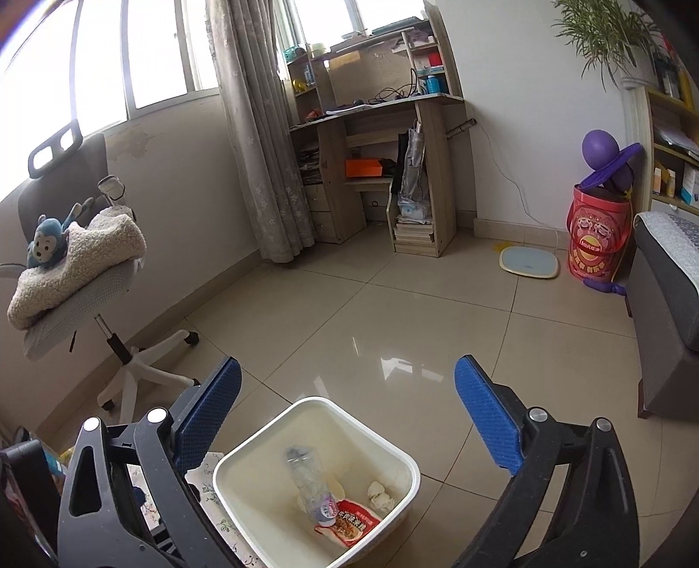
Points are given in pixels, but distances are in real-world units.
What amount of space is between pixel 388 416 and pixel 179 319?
3.807 ft

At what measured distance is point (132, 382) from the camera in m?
0.675

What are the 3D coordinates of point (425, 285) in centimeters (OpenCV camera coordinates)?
(29.6, -0.2, 102.6)

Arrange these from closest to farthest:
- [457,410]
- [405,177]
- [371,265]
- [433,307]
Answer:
[457,410]
[433,307]
[405,177]
[371,265]

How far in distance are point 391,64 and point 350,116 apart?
0.413 m

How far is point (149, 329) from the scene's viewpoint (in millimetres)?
1074

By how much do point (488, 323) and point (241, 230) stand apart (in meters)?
1.317

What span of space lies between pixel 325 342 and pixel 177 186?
3.466 feet

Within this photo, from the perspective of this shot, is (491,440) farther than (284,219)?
No

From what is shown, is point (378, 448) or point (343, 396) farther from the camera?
point (343, 396)

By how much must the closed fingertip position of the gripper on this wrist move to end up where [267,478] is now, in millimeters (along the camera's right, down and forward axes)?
(-133, 270, 206)

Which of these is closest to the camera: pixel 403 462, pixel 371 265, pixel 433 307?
pixel 403 462

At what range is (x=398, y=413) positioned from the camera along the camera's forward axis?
60.2 centimetres

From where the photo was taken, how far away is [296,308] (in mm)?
1085

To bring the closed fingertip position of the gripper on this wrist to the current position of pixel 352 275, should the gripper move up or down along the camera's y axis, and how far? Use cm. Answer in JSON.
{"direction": "up", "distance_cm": 8.2}

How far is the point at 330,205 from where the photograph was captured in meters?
1.427

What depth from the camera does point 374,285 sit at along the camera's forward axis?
110.6cm

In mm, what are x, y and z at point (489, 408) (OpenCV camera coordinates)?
(47, 41, 75)

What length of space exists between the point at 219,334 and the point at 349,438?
85.7 cm

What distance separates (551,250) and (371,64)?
1370mm

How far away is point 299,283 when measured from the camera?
125.4 centimetres

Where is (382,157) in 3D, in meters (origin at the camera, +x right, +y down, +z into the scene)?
(0.181, -0.728, 1.395)

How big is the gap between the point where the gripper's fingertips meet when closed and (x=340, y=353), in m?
0.712

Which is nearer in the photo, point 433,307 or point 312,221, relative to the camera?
point 433,307

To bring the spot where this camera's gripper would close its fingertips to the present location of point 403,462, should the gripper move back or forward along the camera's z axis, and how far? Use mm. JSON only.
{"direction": "forward", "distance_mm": 136}

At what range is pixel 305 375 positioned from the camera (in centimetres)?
76.8

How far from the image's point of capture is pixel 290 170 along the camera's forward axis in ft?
4.188
